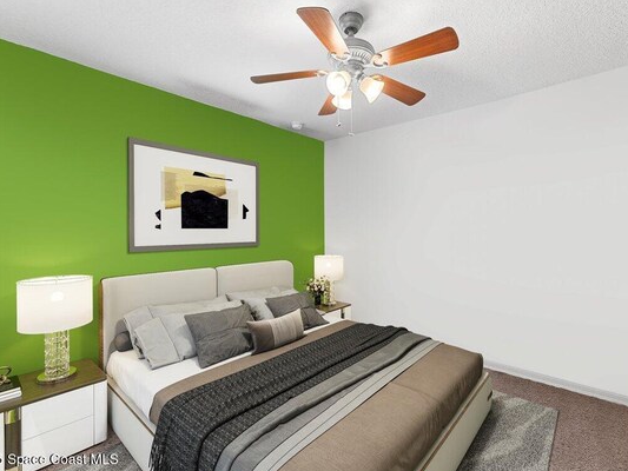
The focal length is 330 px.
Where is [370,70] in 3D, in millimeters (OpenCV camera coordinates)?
(430, -1242, 2390)

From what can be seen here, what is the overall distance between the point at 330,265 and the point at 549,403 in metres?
2.51

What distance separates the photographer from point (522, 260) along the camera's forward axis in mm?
3061

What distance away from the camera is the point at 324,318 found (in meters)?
3.41

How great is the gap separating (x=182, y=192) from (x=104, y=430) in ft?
6.38

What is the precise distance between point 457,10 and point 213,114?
2464 mm

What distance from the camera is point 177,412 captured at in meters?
1.75

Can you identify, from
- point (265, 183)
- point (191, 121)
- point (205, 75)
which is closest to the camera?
point (205, 75)

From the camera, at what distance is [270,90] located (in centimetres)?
301

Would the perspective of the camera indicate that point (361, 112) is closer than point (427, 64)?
No

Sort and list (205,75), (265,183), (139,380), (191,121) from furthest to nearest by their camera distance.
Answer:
(265,183), (191,121), (205,75), (139,380)

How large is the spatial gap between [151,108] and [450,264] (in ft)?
11.1

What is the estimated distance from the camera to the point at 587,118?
266cm

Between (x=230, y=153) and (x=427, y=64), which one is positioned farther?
(x=230, y=153)

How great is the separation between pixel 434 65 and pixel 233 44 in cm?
152

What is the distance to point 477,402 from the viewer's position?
222 cm

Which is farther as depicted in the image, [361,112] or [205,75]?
[361,112]

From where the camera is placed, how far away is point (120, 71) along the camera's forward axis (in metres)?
2.73

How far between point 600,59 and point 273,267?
139 inches

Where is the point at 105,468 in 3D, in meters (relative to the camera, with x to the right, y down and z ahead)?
(-1.28, 1.43, 2.13)

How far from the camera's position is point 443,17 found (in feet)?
6.25

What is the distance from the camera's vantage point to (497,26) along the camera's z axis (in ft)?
6.50

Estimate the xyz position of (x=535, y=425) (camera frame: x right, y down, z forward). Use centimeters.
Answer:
(166, 142, 234)
